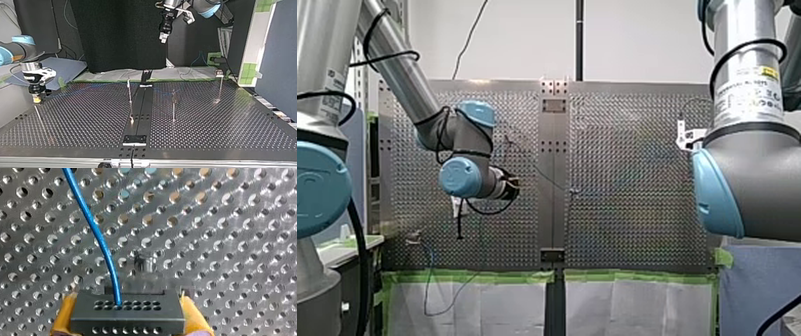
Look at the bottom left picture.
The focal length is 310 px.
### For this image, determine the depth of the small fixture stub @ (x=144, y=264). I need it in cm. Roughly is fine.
26 cm

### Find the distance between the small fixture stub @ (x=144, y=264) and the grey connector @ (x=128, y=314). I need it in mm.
152 mm

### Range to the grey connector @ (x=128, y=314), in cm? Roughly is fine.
11 cm

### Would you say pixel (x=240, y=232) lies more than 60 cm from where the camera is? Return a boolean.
False

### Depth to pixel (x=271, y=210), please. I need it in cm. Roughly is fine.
25 cm

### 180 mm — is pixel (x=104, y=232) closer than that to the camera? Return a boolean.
False

